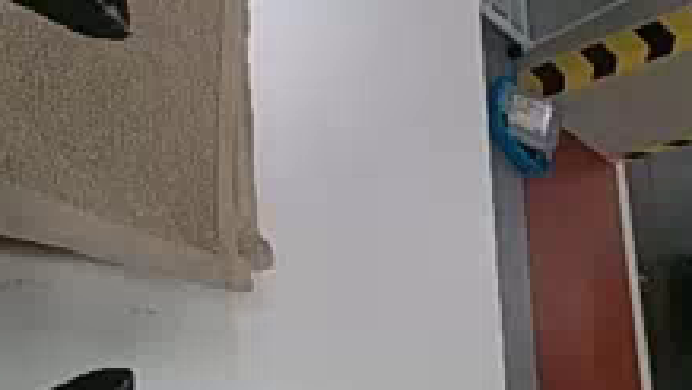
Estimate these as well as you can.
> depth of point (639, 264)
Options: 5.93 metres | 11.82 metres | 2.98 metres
2.98 metres
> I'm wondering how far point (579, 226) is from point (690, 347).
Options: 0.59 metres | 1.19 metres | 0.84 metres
1.19 metres
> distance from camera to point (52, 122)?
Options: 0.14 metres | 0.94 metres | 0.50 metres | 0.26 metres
0.26 metres
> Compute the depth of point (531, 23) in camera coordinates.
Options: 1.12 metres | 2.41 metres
2.41 metres
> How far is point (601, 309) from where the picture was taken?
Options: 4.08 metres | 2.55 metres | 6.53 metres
2.55 metres
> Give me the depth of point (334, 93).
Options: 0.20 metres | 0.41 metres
0.41 metres
